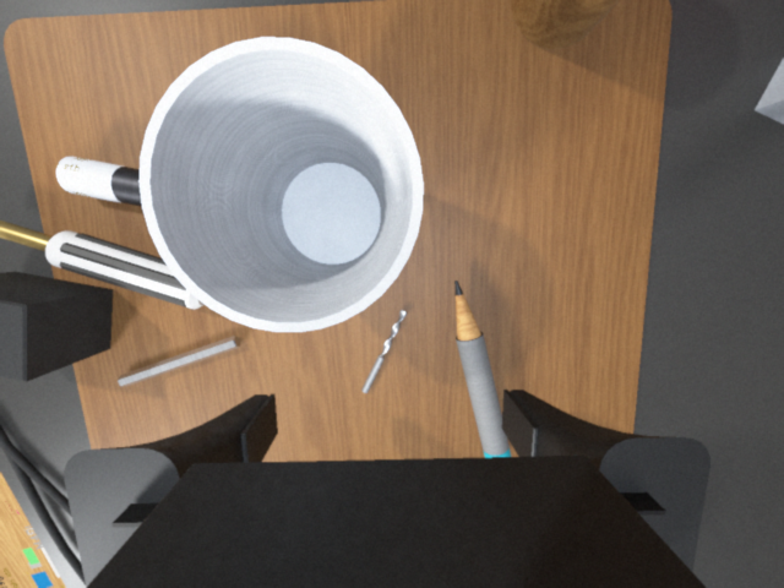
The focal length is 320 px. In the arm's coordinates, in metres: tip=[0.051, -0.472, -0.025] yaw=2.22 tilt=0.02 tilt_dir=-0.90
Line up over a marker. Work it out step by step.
Marker: at (479, 380)
Spot straight below the gripper: (391, 355)
Error right in the picture ≈ 0.048 m
Error up in the picture ≈ -0.009 m
Picture right, in the arm's axes = (cos(yaw), sin(yaw)) = (cos(2.22), sin(2.22)) = (-0.605, 0.797)
Picture up, in the arm's axes = (-sin(yaw), cos(yaw)) = (-0.797, -0.605)
Move = error right × picture right + error up × picture up = 0.048 × (-0.605, 0.797) + (-0.009) × (-0.797, -0.605) = (-0.022, 0.044) m
Target = tip + move = (0.051, -0.472) + (-0.022, 0.044) = (0.029, -0.428) m
Length of the move = √((-0.022)² + 0.044²) = 0.049 m
Already lined up (within 0.02 m)? 0.049 ≥ 0.02, so no
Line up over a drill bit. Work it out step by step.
Drill bit: at (385, 350)
Spot straight below the gripper: (391, 355)
Error right in the picture ≈ -0.003 m
Error up in the picture ≈ 0.005 m
Picture right, in the arm's axes = (cos(yaw), sin(yaw)) = (cos(2.22), sin(2.22)) = (-0.605, 0.797)
Picture up, in the arm's axes = (-sin(yaw), cos(yaw)) = (-0.797, -0.605)
Move = error right × picture right + error up × picture up = -0.003 × (-0.605, 0.797) + 0.005 × (-0.797, -0.605) = (-0.002, -0.005) m
Target = tip + move = (0.051, -0.472) + (-0.002, -0.005) = (0.049, -0.477) m
Length of the move = √((-0.002)² + (-0.005)²) = 0.005 m
Already lined up (within 0.02 m)? 0.005 < 0.02, so yes
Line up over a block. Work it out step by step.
Block: at (50, 324)
Spot straight below the gripper: (391, 355)
Error right in the picture ≈ -0.158 m
Error up in the picture ≈ 0.030 m
Picture right, in the arm's axes = (cos(yaw), sin(yaw)) = (cos(2.22), sin(2.22)) = (-0.605, 0.797)
Picture up, in the arm's axes = (-sin(yaw), cos(yaw)) = (-0.797, -0.605)
Move = error right × picture right + error up × picture up = -0.158 × (-0.605, 0.797) + 0.030 × (-0.797, -0.605) = (0.072, -0.144) m
Target = tip + move = (0.051, -0.472) + (0.072, -0.144) = (0.123, -0.616) m
Length of the move = √(0.072² + (-0.144)²) = 0.161 m
Already lined up (within 0.02 m)? 0.161 ≥ 0.02, so no
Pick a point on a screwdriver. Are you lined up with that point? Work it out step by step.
Screwdriver: at (105, 262)
Spot straight below the gripper: (391, 355)
Error right in the picture ≈ -0.140 m
Error up in the picture ≈ 0.057 m
Picture right, in the arm's axes = (cos(yaw), sin(yaw)) = (cos(2.22), sin(2.22)) = (-0.605, 0.797)
Picture up, in the arm's axes = (-sin(yaw), cos(yaw)) = (-0.797, -0.605)
Move = error right × picture right + error up × picture up = -0.140 × (-0.605, 0.797) + 0.057 × (-0.797, -0.605) = (0.039, -0.146) m
Target = tip + move = (0.051, -0.472) + (0.039, -0.146) = (0.090, -0.618) m
Length of the move = √(0.039² + (-0.146)²) = 0.151 m
Lined up (within 0.02 m)? 0.151 ≥ 0.02, so no
